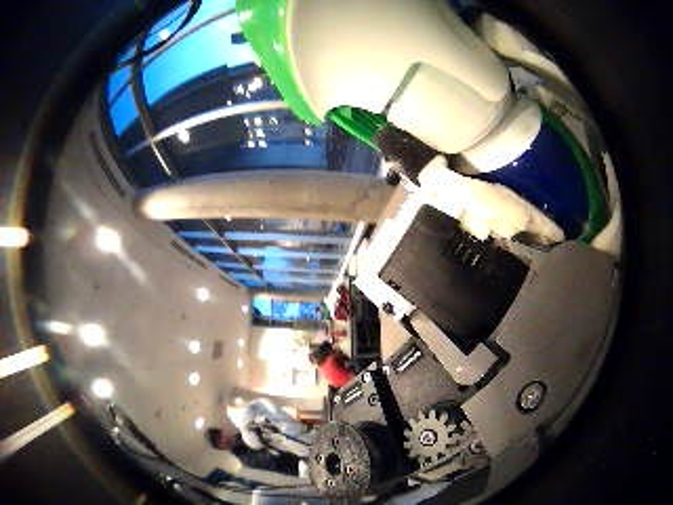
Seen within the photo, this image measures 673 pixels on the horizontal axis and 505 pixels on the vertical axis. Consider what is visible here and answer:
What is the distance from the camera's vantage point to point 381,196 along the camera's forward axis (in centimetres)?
164.2

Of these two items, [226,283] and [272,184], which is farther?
[226,283]

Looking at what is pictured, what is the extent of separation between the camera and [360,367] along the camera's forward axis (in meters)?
1.855

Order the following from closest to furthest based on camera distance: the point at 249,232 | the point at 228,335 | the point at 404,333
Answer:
1. the point at 404,333
2. the point at 249,232
3. the point at 228,335

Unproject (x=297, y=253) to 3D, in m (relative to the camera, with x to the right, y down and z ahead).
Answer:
(-1.003, 0.126, 4.181)

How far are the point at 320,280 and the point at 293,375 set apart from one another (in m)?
3.816

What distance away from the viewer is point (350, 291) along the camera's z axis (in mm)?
1781

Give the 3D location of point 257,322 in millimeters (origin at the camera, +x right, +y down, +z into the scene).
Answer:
(-3450, 3298, 6259)

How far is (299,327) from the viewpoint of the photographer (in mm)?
6254

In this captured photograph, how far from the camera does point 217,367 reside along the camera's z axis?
3.356 m

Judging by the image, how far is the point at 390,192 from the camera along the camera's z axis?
1640 mm

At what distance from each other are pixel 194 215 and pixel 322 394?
650.1 cm

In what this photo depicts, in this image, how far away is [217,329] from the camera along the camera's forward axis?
12.858 feet

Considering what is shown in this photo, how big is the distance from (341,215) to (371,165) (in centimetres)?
99.4

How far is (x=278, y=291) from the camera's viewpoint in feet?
20.392

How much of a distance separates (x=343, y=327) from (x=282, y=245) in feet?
9.208

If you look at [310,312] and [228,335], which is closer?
[228,335]

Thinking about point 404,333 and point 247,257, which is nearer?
point 404,333

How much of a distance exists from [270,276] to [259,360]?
138.99 inches

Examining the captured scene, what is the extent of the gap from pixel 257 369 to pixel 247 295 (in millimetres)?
3073

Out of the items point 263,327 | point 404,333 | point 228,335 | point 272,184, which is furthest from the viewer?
point 263,327

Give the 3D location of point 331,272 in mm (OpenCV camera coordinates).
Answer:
(-135, 793, 5303)

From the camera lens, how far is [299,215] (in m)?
1.761
